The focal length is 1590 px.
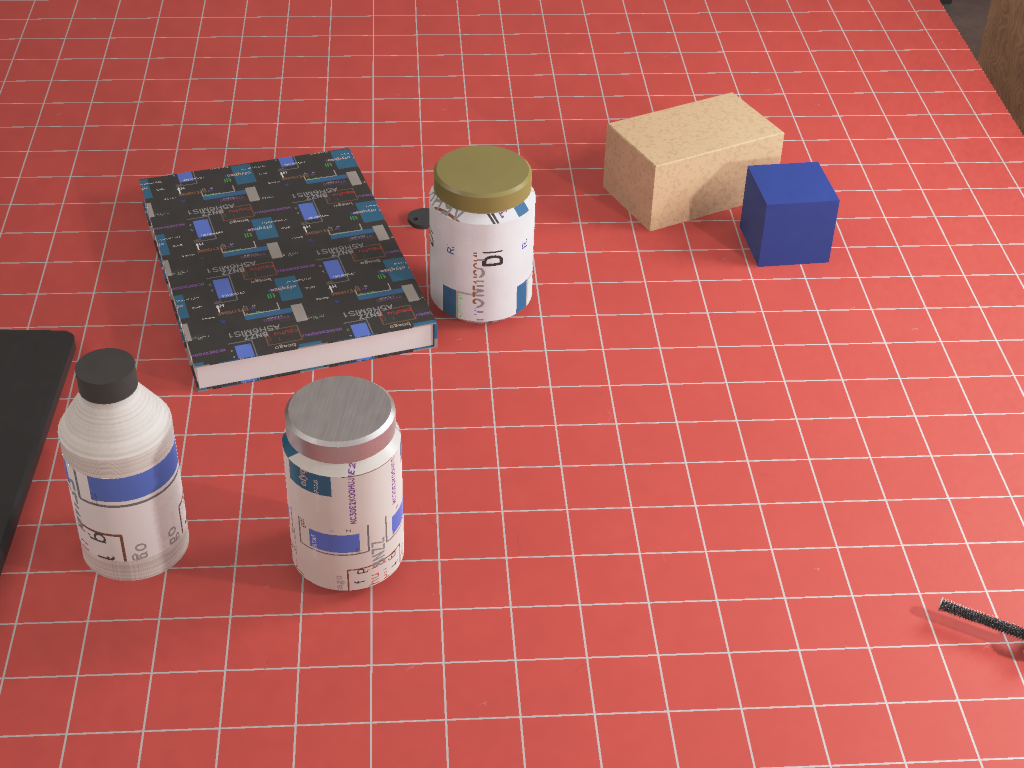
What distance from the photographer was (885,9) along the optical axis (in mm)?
1440

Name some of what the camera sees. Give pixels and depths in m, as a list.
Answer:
- bottle (122, 470): 0.820 m
- book (282, 269): 1.067 m

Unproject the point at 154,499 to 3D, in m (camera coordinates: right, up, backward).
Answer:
(-0.189, -0.061, -0.842)

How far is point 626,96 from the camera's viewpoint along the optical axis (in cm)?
130.4

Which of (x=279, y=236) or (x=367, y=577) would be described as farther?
(x=279, y=236)

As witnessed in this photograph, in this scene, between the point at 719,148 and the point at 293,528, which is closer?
the point at 293,528

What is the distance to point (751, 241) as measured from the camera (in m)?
1.128

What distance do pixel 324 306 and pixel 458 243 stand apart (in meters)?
0.098

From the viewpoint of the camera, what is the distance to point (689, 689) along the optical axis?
2.685 ft

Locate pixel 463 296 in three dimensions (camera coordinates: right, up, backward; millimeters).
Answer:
(-32, 57, -1040)

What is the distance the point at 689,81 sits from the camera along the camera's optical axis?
4.352ft

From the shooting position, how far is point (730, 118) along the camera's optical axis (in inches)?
46.00

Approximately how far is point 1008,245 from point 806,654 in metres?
0.439

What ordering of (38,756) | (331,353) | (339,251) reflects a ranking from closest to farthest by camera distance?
(38,756) → (331,353) → (339,251)

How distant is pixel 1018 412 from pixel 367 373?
41.0 centimetres

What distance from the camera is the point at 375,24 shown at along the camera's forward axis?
1395 millimetres

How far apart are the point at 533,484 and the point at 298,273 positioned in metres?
0.240

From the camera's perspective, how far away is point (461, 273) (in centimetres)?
102.9
